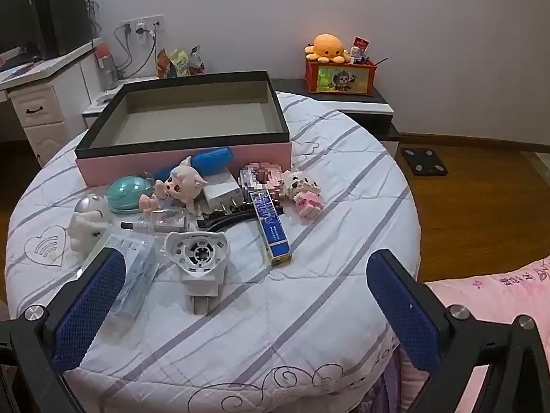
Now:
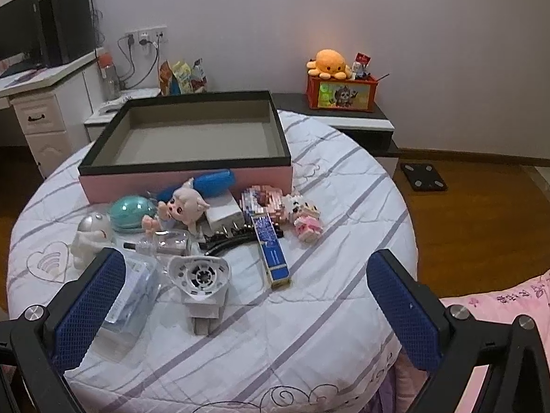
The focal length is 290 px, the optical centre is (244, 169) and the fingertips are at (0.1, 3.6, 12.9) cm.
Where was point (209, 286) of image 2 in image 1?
[207, 263]
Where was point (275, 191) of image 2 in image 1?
[274, 167]
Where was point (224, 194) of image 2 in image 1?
[222, 172]
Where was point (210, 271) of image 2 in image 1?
[208, 247]
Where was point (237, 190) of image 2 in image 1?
[236, 167]
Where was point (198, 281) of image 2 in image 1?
[197, 258]
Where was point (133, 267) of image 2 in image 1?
[130, 246]
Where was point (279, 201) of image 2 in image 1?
[278, 178]
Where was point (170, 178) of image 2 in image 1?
[167, 157]
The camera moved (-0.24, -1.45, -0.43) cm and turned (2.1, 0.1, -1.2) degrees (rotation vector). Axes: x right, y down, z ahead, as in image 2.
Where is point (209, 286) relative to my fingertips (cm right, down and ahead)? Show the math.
Same point in image 1: (207, 263)
Lens distortion: too large to triangulate
Estimated depth ≈ 23.6 cm
Right of the camera ≈ -3.0 cm
Down from the camera ≈ 10.2 cm
Offset = (right, down, depth) - fingertips = (-3.0, 10.2, 23.6) - (0.1, 3.6, 12.9) = (-3.1, 6.6, 10.7) cm
Would closing now pinch that exact spot? no
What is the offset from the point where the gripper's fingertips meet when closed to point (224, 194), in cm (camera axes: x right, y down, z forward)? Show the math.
Same point in image 1: (222, 172)
Lens distortion: small
With the camera's turn undone = (222, 172) rotated by (-2.1, -0.1, 1.2) degrees = (221, 182)
Parallax in y = 182 - 194 = -12 px
Pixels from centre = 182 - 169 = 13 px
Depth = (focal length · move down - pixels from centre · move ahead) / parallax = (290 · (-1.45) - 13 · (-0.43)) / (-12) = (-420.5 - (-5.59)) / (-12) = -414.91 / (-12) = 34.6 cm
Right of the camera = (x - centre x) · depth / focal length = (224 - 244) · 34.6 / 290 = -2.4 cm
Down from the camera = (y - centre y) · depth / focal length = (194 - 169) · 34.6 / 290 = 3.0 cm
Offset = (right, down, depth) - fingertips = (-2.4, 3.0, 34.6) - (0.1, 3.6, 12.9) = (-2.5, -0.6, 21.7) cm
Would closing now pinch that exact spot? no
